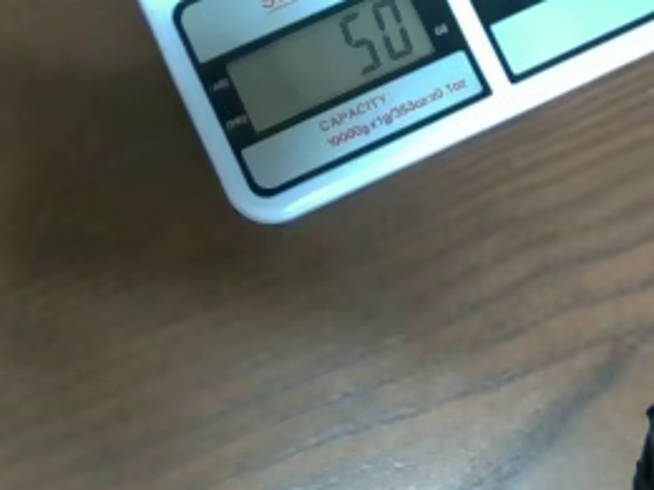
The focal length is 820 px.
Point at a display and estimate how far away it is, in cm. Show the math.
Location: (360, 43)
Endpoints: (241, 98), (420, 18)
Size in the image = sqrt((420 - 241)**2 + (98 - 18)**2) = 196 px
True size ~ 5.1 cm
Distance from the camera = focal length * true size / size in the image = 820 * 5.1 / 196 = 21.3 cm
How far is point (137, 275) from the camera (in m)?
0.219
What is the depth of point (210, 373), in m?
0.214
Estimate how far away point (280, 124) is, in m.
0.210
